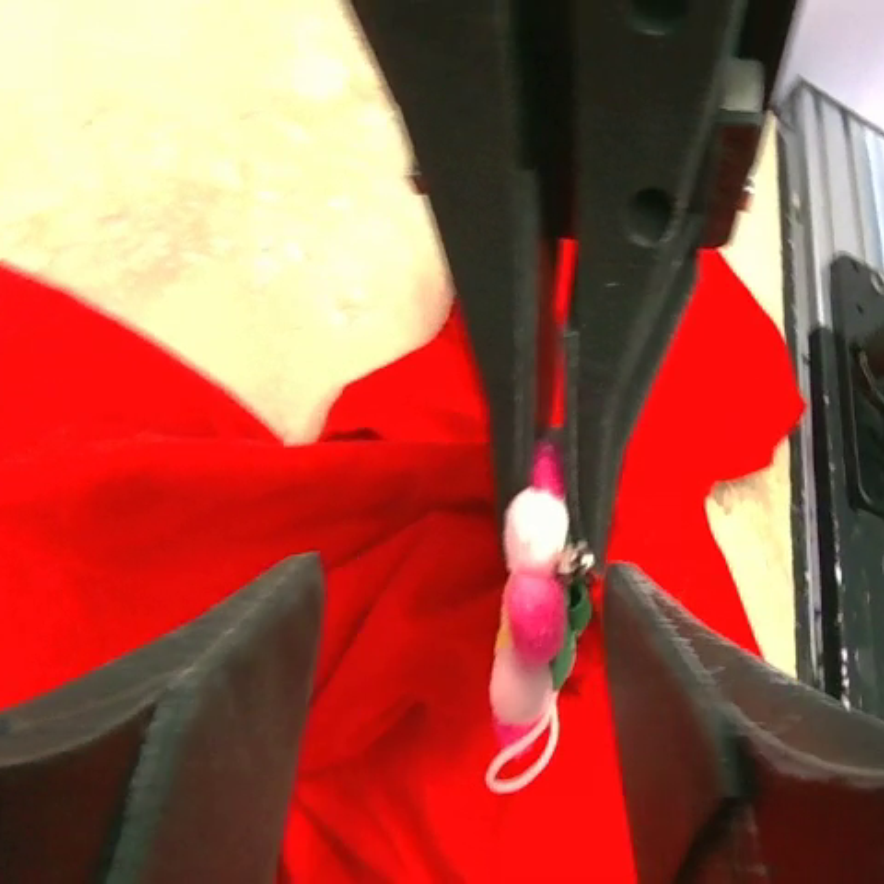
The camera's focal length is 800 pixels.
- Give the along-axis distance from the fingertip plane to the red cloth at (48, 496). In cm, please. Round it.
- 6 cm
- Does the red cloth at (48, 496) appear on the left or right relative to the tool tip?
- left
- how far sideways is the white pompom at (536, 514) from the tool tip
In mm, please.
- 14 mm to the right
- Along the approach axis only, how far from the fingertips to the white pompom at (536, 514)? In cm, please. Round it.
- 1 cm
